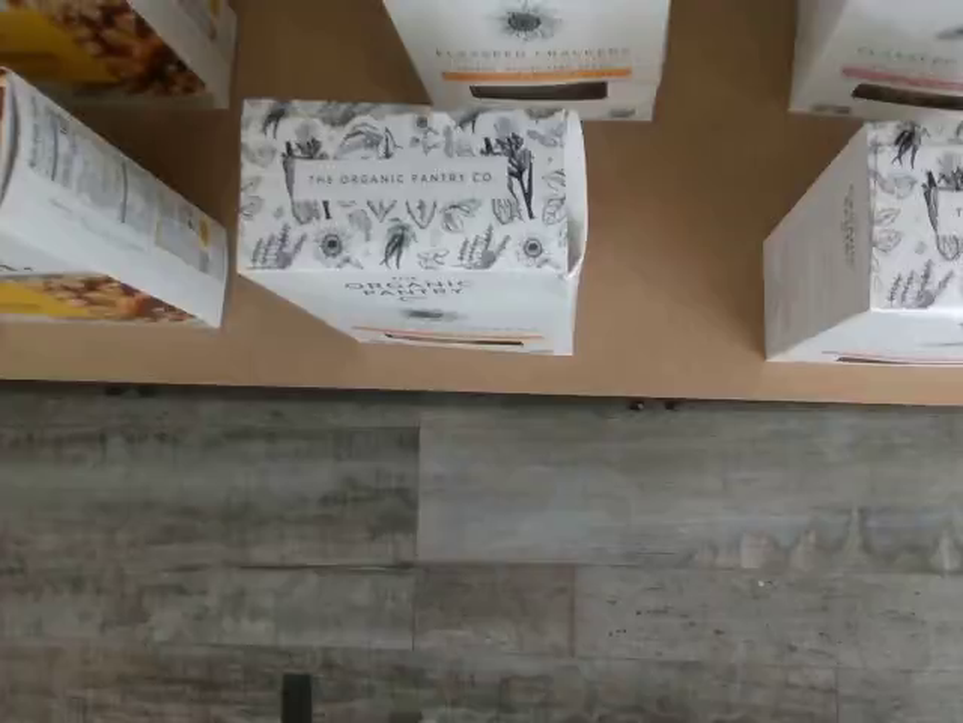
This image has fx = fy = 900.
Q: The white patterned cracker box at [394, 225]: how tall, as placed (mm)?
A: 193 mm.
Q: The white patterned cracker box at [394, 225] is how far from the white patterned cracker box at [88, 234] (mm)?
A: 139 mm.
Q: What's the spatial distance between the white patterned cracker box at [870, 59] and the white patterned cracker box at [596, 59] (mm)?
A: 124 mm.
